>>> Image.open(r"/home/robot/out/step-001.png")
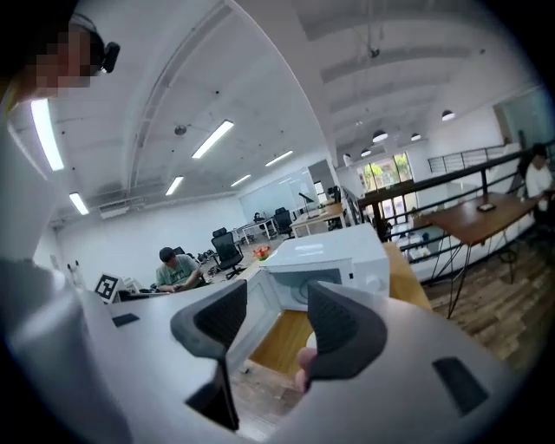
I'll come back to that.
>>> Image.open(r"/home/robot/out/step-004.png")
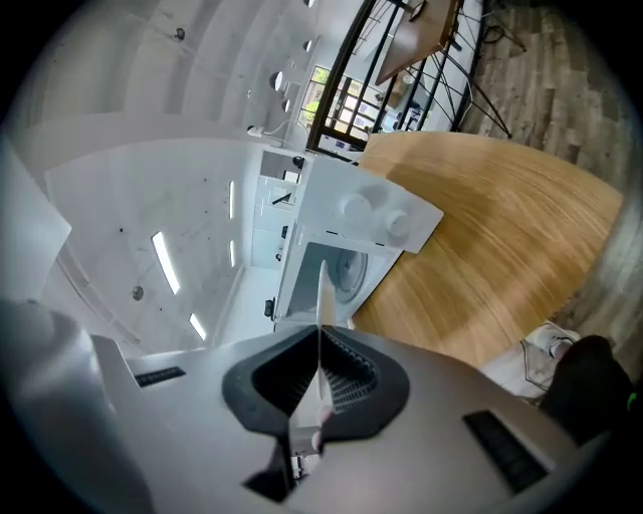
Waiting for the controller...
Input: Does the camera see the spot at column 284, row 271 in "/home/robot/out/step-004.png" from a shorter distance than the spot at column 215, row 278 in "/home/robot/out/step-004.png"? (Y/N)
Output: Y
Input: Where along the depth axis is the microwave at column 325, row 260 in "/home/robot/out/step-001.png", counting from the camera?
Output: about 36 centimeters
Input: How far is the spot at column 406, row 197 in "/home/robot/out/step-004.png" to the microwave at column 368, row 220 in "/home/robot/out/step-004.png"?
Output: about 7 centimeters
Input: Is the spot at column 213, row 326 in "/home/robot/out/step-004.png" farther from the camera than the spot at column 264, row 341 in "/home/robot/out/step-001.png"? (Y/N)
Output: Y
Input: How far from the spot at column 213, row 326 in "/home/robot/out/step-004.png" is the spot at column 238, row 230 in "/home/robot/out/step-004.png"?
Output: about 367 centimeters
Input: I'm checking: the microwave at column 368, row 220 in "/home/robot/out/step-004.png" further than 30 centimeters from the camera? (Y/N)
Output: N
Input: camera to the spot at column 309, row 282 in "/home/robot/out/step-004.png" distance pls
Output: about 57 centimeters
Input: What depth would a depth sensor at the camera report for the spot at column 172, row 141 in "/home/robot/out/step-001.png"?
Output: about 239 centimeters
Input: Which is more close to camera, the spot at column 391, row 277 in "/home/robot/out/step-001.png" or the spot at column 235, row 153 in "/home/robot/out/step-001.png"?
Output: the spot at column 391, row 277 in "/home/robot/out/step-001.png"
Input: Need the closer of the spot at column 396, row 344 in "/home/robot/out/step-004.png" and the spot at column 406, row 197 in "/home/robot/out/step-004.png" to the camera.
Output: the spot at column 396, row 344 in "/home/robot/out/step-004.png"
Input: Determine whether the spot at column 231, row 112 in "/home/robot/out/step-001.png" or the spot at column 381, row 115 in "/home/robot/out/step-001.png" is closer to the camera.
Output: the spot at column 231, row 112 in "/home/robot/out/step-001.png"
